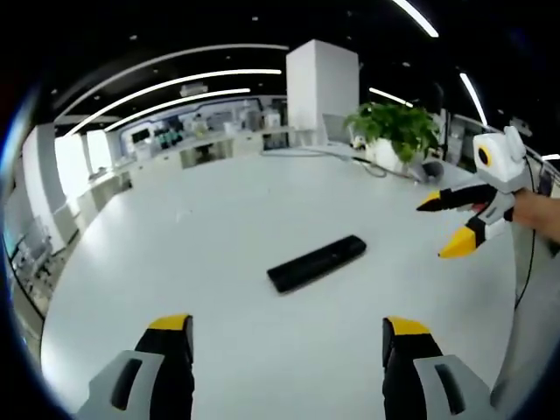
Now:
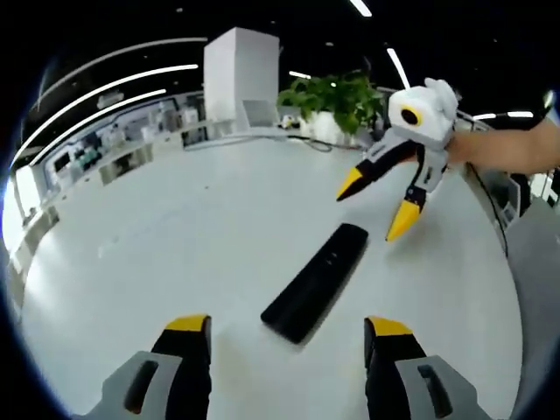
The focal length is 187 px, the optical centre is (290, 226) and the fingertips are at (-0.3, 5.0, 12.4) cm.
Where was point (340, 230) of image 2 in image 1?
[347, 238]
